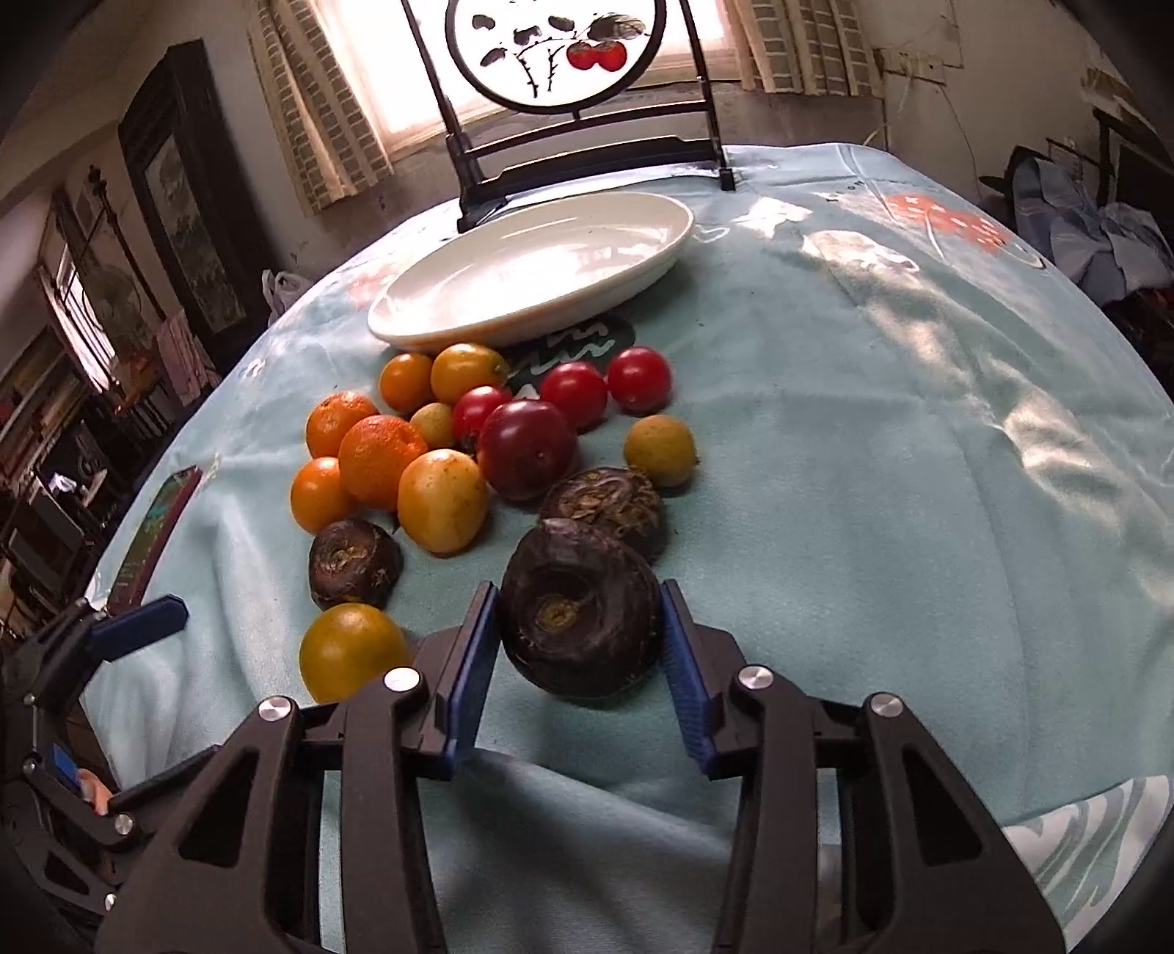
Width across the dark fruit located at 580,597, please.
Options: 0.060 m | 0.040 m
0.040 m
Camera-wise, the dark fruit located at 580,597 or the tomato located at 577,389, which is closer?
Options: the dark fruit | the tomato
the dark fruit
